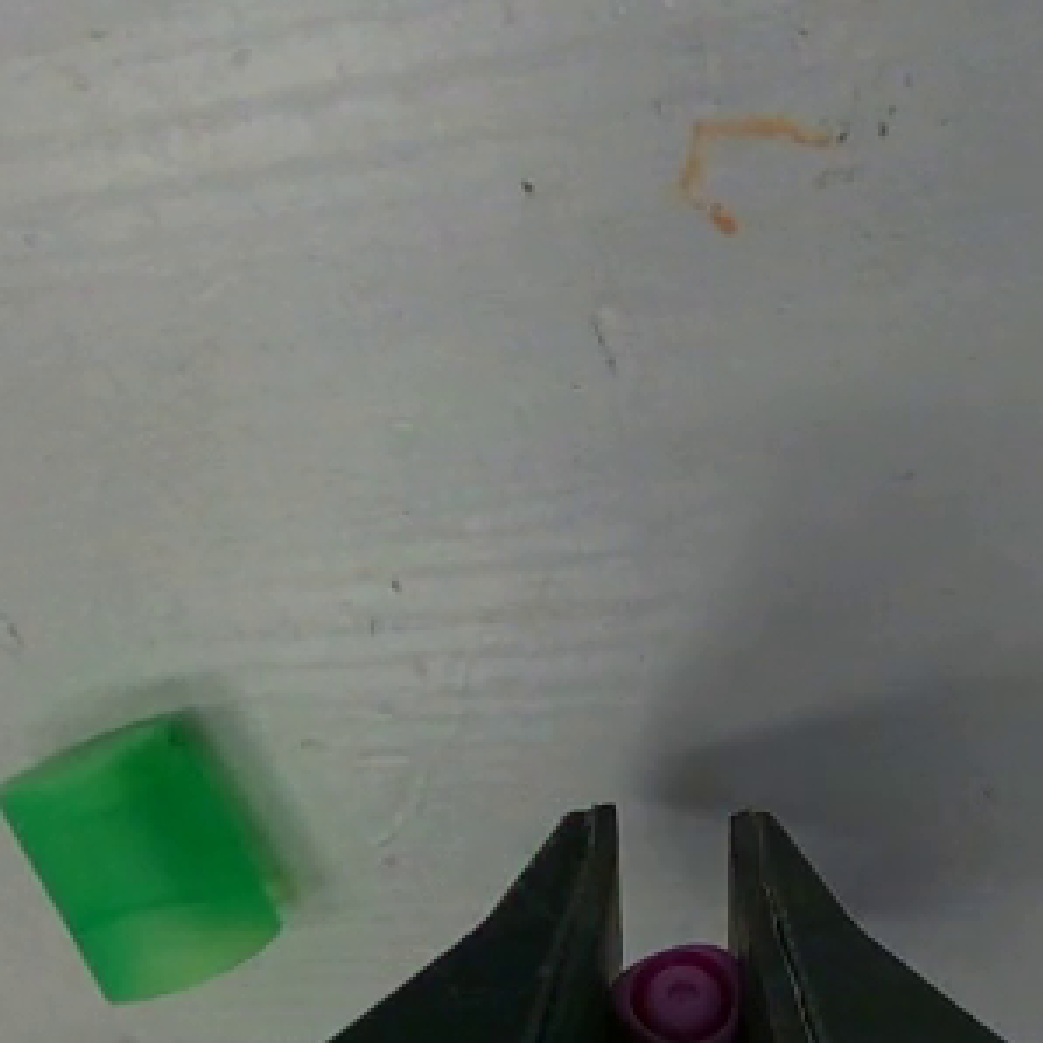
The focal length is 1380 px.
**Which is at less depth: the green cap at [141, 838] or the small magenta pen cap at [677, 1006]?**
The small magenta pen cap.

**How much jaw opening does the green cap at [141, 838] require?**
27 millimeters.

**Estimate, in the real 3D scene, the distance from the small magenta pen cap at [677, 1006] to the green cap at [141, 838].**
83 millimeters.

